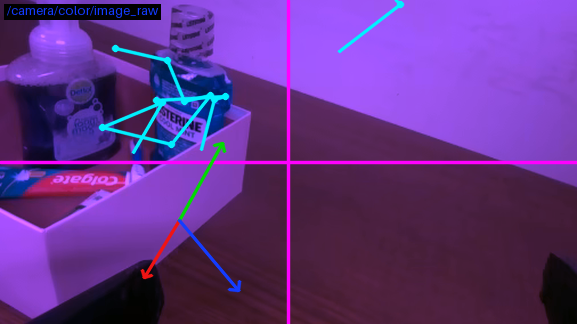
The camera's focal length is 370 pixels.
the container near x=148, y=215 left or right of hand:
left
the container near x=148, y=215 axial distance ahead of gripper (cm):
13.7
